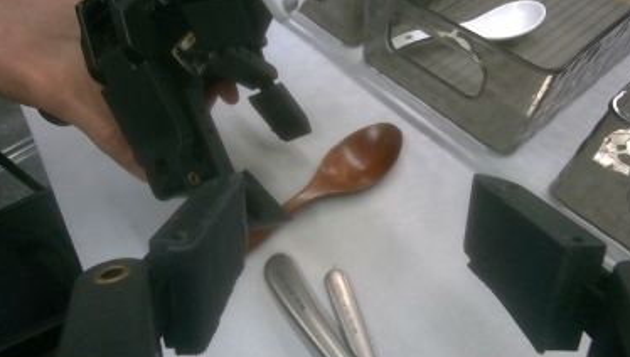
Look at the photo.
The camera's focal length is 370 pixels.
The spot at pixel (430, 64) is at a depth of 308mm.
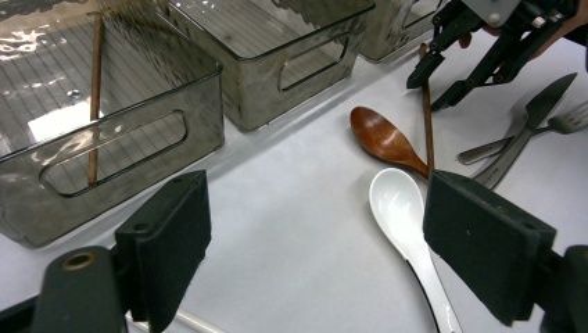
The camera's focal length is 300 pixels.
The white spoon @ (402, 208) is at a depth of 225mm.
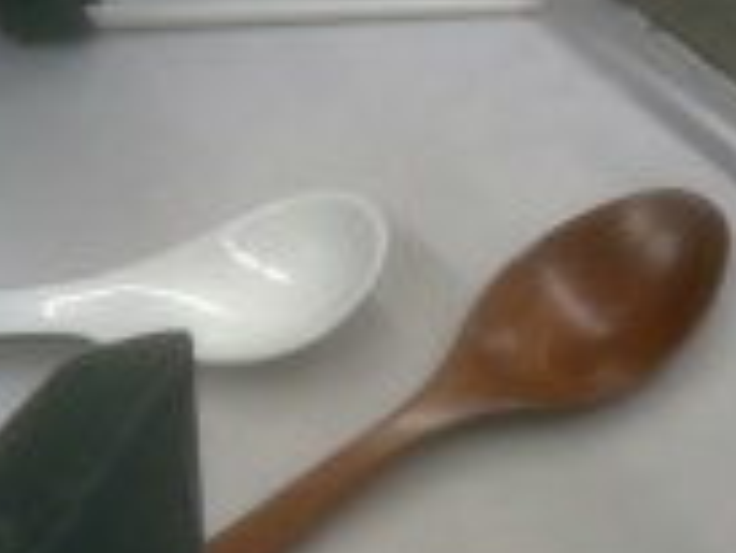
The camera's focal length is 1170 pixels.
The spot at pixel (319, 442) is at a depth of 248mm.
